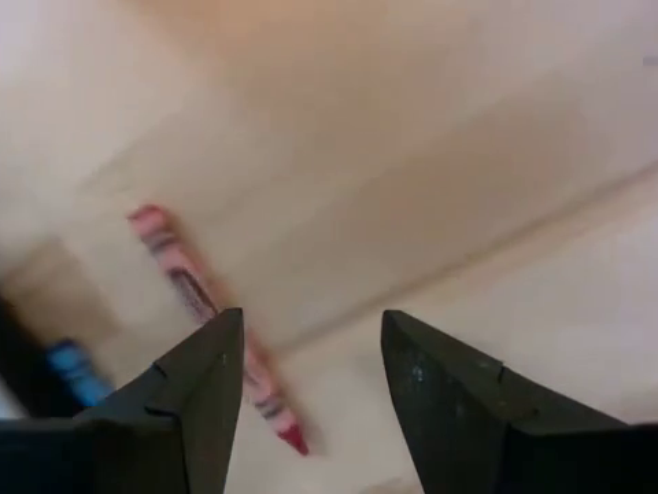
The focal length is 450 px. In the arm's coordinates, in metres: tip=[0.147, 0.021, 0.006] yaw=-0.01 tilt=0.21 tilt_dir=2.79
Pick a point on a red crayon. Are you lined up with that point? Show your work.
Red crayon: pixel (191, 294)
Where the gripper would land: (323, 298)
Gap right in the image: about -0.041 m
Gap up in the image: about -0.002 m
Image right, in the arm's axes = (cos(yaw), sin(yaw)) = (cos(-0.01), sin(-0.01)) = (1.000, -0.010)
Image up, in the arm's axes = (-sin(yaw), cos(yaw)) = (0.010, 1.000)
Move = gap right * image right + gap up * image up = -0.041 * (1.000, -0.010) + (-0.002) * (0.010, 1.000) = (-0.041, -0.002) m
Target = tip + move = (0.147, 0.021) + (-0.041, -0.002) = (0.106, 0.019) m
Length of the move = sqrt((-0.041)^2 + (-0.002)^2) = 0.041 m
Lined up (within 0.02 m)? 0.041 >= 0.02, so no
